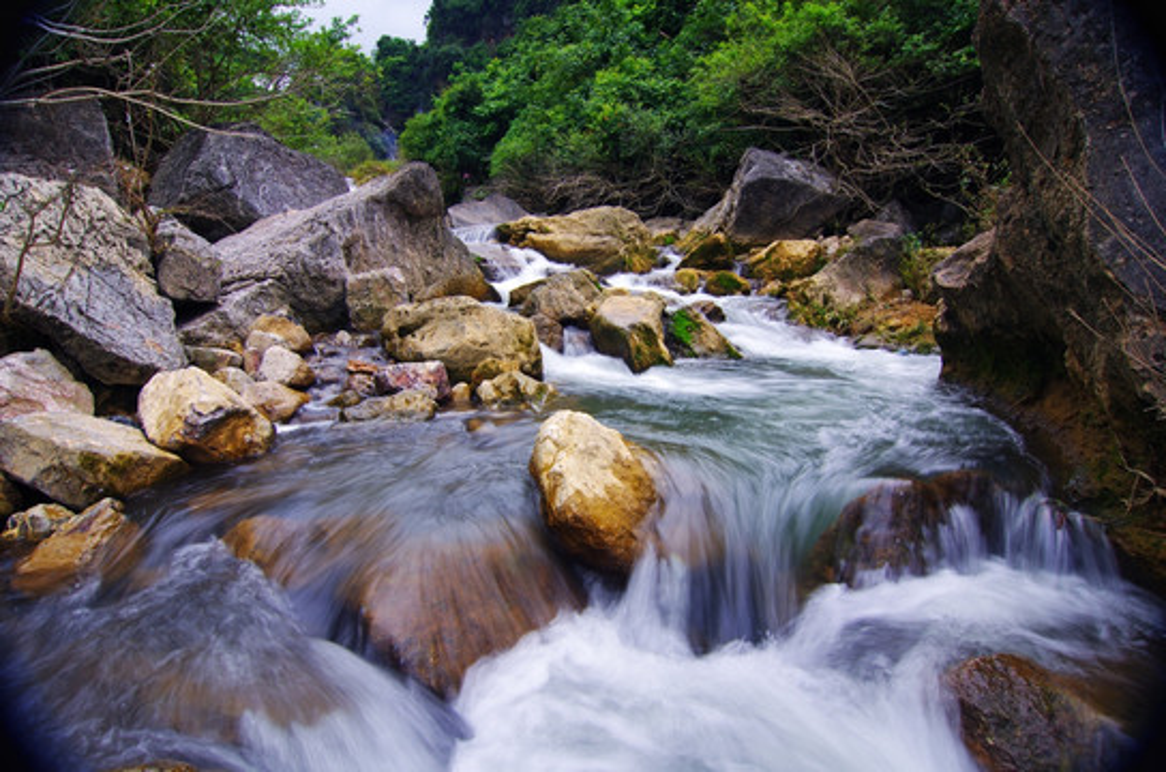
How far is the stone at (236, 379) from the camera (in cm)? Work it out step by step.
Edge pixels: (218, 369), (248, 390)
Physical size ≈ 33.2 cm
Size in pixels = √((248 − 218)² + (390 − 369)²) = 37 px
Focal length ≈ 570 px
Distance from the camera = focal length × physical size / size in pixels = 570 × 33.2 / 37 = 511.5 cm
